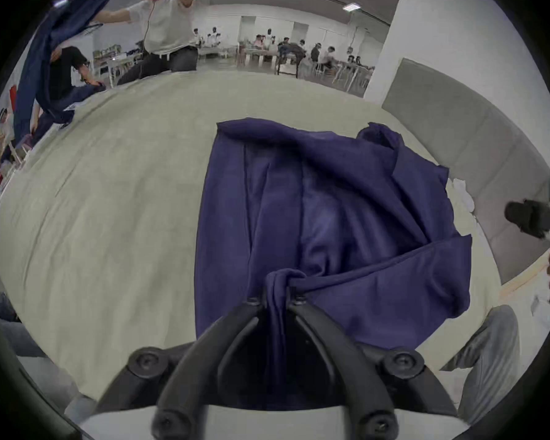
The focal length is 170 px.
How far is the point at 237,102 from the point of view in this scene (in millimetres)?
357

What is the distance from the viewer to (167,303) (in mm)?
121

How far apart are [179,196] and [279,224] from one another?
0.389ft

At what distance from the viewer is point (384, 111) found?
0.741 meters

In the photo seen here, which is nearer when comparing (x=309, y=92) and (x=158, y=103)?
(x=158, y=103)

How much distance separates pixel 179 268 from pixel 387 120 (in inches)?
35.57

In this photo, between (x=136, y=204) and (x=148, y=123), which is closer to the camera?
(x=136, y=204)

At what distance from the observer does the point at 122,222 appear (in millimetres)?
146

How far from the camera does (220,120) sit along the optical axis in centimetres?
28.9

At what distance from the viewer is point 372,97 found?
3.312 ft

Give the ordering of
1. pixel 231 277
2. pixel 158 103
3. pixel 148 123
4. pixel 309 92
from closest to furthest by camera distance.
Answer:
pixel 231 277 → pixel 148 123 → pixel 158 103 → pixel 309 92

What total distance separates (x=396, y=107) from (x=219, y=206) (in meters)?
1.078

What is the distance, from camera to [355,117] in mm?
463

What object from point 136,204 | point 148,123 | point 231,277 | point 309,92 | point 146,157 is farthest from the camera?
point 309,92

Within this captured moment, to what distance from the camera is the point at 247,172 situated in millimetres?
191

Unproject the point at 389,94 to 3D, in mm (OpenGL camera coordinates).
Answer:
(674, 737, -703)

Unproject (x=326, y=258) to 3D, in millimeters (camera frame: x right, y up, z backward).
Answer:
(46, -35, -151)

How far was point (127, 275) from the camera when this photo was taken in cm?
12.1

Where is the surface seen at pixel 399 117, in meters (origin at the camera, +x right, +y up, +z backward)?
(0.670, 0.548, -0.676)

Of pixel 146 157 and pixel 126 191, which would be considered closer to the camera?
pixel 126 191

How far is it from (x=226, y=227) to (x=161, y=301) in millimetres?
90

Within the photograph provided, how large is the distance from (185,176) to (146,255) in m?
0.108

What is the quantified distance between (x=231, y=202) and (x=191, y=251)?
0.203 feet
